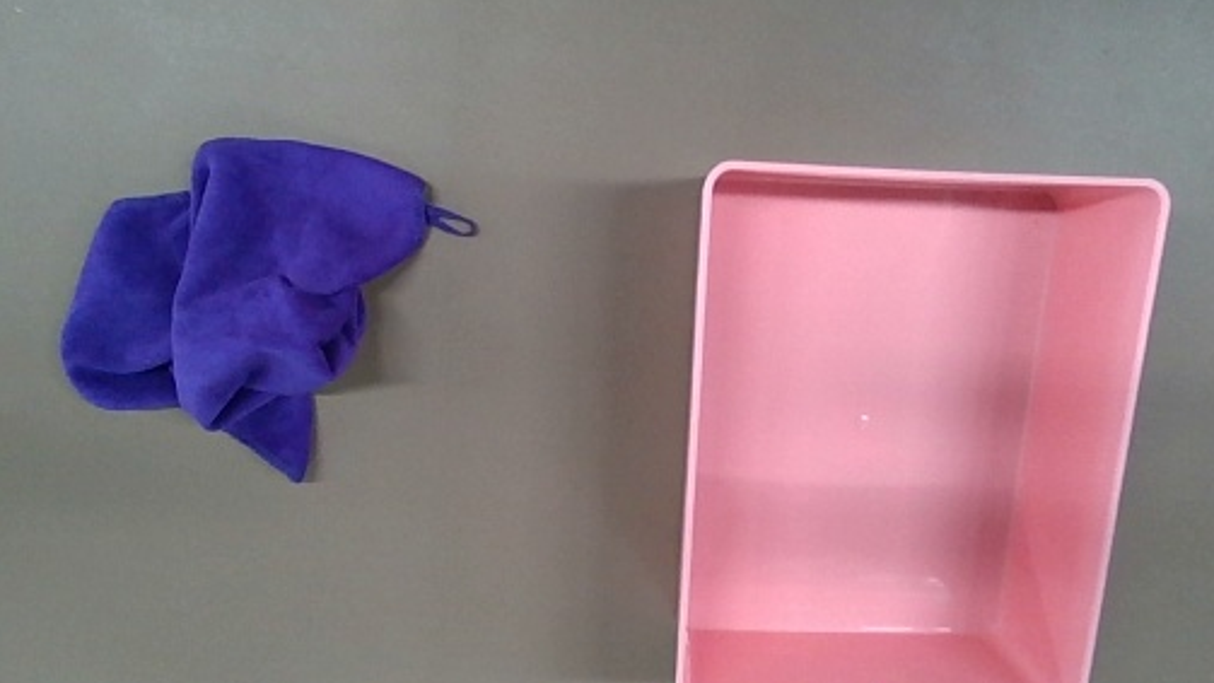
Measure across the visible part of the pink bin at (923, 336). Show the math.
Actual span: about 25.0 cm
Opposite edges: (691, 441), (1123, 464)
Span in pixels = sqrt((1123 - 691)^2 + (464 - 441)^2) = 433 px
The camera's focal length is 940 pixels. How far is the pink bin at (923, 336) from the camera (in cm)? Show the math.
Distance = focal length * actual span / span in pixels = 940 * 25.0 / 433 = 54.3 cm
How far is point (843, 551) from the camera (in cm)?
62.3
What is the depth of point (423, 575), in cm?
62.2
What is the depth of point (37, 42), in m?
0.538
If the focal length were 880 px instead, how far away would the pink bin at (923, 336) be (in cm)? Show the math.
Distance = focal length * actual span / span in pixels = 880 * 25.0 / 433 = 50.8 cm
